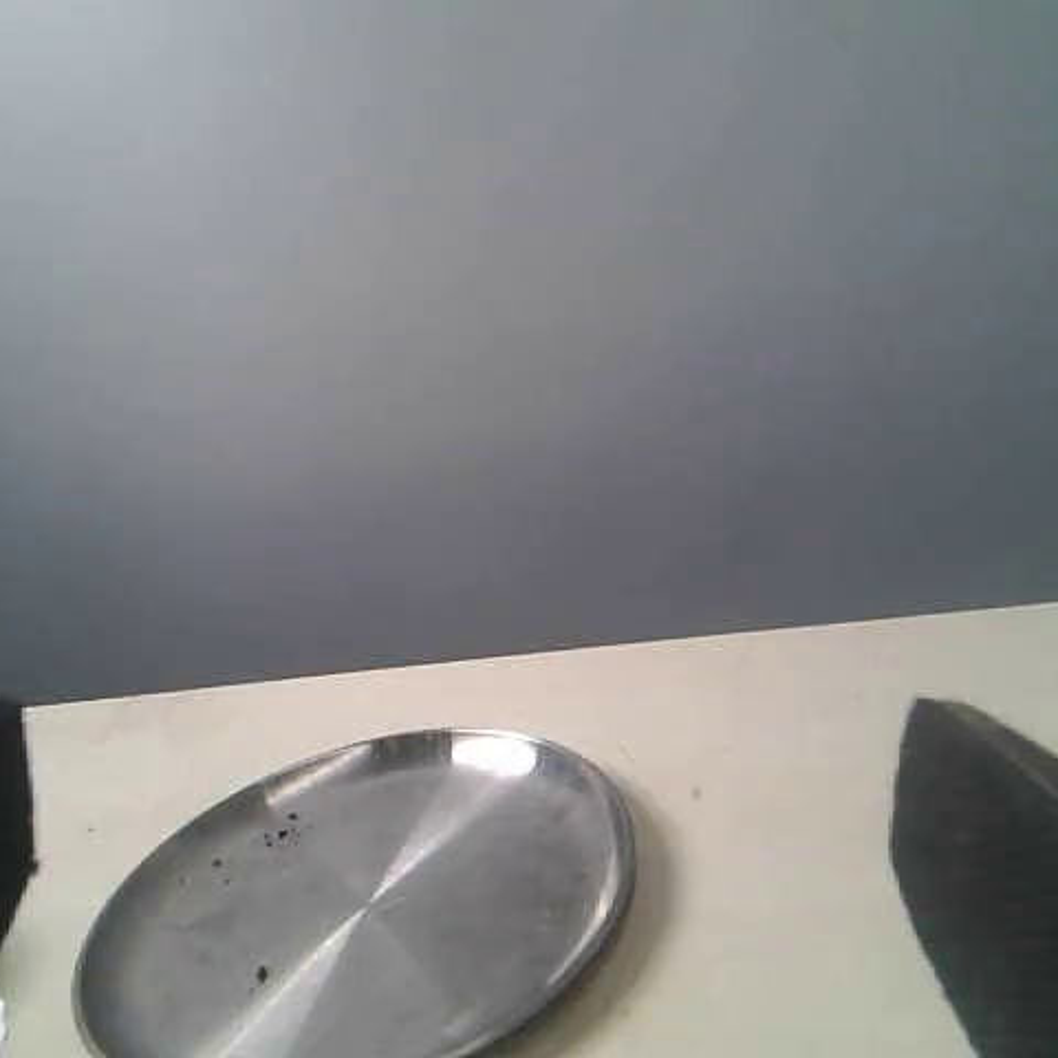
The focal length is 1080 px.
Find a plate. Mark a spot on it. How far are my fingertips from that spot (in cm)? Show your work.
Where the fingertips would meet: pixel (469, 771), depth ≈ 12.0 cm
Plate: pixel (355, 904), depth ≈ 49.0 cm
Ahead = object depth - fingertip depth = 49.0 - 12.0 = 37.0 cm
Right of the fingertips ≈ -5.3 cm
Down from the fingertips ≈ 15.8 cm
Distance = √(ahead² + right² + down²) = √(37.0² + (-5.3)² + 15.8²) = 40.6 cm
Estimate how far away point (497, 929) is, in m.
0.457
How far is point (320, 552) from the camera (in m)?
0.981
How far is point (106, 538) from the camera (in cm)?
105.2
